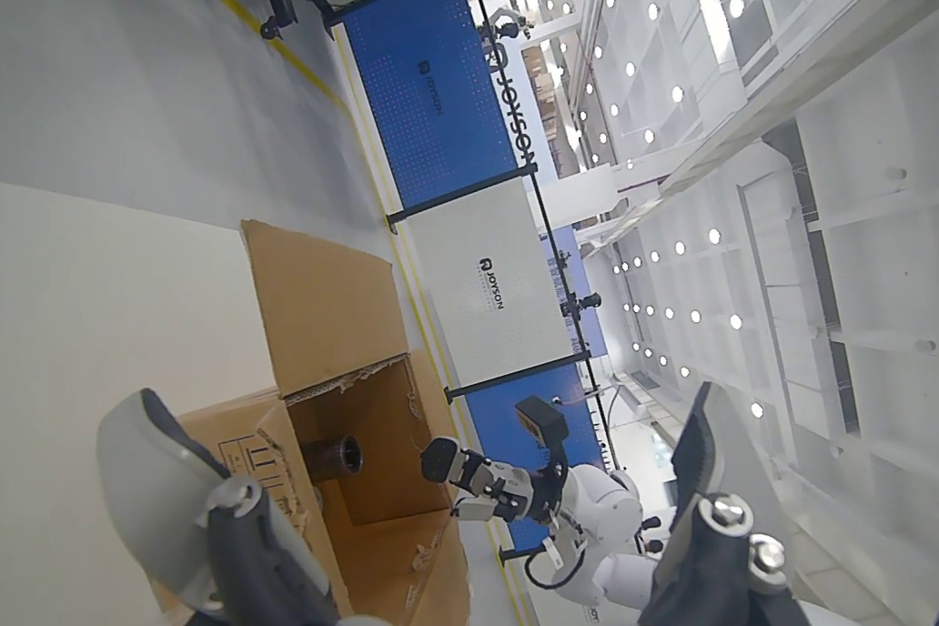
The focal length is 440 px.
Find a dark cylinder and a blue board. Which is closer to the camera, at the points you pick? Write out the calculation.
Dark cylinder: at (331, 459), depth ≈ 52.3 cm
Blue board: at (417, 45), depth ≈ 302.1 cm
Compare the depths: 52.3 < 302.1
Closer: dark cylinder
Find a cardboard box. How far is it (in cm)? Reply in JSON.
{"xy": [384, 535], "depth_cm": 57.9}
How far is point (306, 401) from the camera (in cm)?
58.1
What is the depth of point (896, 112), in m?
3.491
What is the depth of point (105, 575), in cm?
29.4
